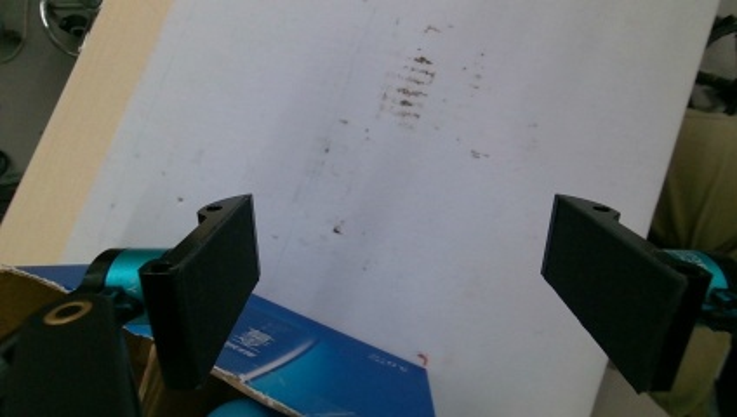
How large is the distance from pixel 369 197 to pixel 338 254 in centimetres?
5.9

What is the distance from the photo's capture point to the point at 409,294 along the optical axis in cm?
33.2

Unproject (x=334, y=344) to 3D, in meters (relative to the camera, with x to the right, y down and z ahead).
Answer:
(-0.025, 0.107, 0.292)

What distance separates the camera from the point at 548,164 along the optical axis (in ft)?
1.10

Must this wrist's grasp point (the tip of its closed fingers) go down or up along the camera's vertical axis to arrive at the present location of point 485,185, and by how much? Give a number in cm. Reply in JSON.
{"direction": "up", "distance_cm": 2.7}

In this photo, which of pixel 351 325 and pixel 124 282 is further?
pixel 351 325

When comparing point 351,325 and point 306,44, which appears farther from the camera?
point 306,44

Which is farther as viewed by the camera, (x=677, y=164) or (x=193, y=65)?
(x=677, y=164)

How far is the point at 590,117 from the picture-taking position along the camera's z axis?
0.34m

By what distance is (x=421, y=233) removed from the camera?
337 millimetres

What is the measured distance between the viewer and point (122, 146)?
370mm

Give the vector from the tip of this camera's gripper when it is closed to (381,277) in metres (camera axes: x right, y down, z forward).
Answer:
(0.002, 0.055, 0.223)

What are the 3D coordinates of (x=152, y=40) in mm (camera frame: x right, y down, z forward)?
(-219, -170, 381)

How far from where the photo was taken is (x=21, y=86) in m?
1.09

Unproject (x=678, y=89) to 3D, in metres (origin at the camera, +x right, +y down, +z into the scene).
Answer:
(0.280, -0.106, 0.335)

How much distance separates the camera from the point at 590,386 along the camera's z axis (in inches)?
12.28

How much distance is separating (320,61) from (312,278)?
0.680 ft

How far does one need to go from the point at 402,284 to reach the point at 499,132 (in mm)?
163

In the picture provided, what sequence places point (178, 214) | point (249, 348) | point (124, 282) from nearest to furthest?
point (124, 282) → point (249, 348) → point (178, 214)

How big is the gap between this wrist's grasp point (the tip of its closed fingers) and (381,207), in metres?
0.23

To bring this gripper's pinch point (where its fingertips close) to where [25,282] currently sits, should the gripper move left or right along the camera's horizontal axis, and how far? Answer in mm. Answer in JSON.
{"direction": "left", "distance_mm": 192}

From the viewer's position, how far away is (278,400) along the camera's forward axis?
17.7cm

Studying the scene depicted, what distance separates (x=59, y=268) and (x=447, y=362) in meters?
0.29

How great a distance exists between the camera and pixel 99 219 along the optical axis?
1.190ft

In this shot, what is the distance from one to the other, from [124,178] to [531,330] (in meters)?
0.40

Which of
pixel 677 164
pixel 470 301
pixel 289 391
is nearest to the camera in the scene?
pixel 289 391

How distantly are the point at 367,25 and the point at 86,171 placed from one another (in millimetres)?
313
